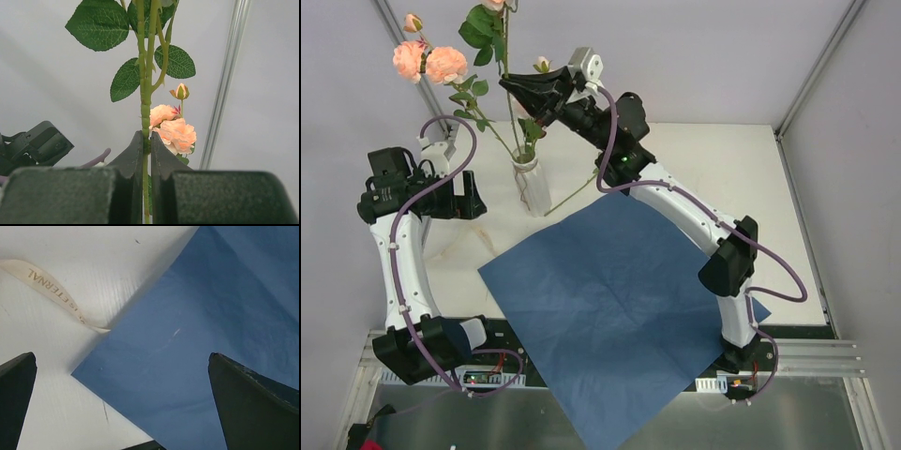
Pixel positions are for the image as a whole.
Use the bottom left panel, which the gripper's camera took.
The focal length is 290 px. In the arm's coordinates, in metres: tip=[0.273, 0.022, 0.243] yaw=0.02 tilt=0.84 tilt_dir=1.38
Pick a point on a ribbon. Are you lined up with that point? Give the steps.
Ribbon: pixel (51, 292)
Spot straight below the gripper: (83, 327)
Error right in the picture ≈ -0.037 m
Error up in the picture ≈ 0.044 m
Picture right, in the arm's axes = (cos(yaw), sin(yaw)) = (cos(0.02), sin(0.02)) = (1.000, 0.020)
Picture up, in the arm's axes = (-sin(yaw), cos(yaw)) = (-0.020, 1.000)
Move = error right × picture right + error up × picture up = -0.037 × (1.000, 0.020) + 0.044 × (-0.020, 1.000) = (-0.038, 0.043) m
New position = tip + move = (0.273, 0.022) + (-0.038, 0.043) = (0.235, 0.065) m
Distance to move = √((-0.038)² + 0.043²) = 0.057 m
Lined up (within 0.02 m)? 0.057 ≥ 0.02, so no
